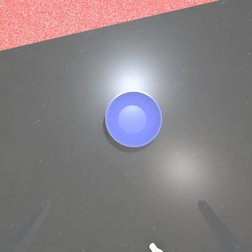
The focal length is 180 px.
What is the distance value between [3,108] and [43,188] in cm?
20.7

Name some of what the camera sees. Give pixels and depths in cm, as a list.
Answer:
- bowl (133,118): 43.9 cm

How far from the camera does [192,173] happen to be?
1.469 feet

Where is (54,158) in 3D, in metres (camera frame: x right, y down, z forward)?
(-0.167, 0.075, 0.428)

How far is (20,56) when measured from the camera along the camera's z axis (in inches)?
16.97

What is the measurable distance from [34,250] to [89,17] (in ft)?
4.106

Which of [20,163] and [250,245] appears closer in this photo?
[20,163]

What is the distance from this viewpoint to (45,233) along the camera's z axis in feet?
1.383

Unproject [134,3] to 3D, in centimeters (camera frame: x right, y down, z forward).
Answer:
(5.5, -80.4, 121.2)

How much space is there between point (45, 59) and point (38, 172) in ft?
0.872

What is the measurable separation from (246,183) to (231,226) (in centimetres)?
11.2

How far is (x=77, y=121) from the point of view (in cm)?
43.4

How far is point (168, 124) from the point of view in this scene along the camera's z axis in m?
0.448

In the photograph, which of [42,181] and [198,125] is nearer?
[42,181]

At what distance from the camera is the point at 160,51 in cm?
45.3

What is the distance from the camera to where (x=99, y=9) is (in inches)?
47.10

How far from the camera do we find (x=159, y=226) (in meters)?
0.438
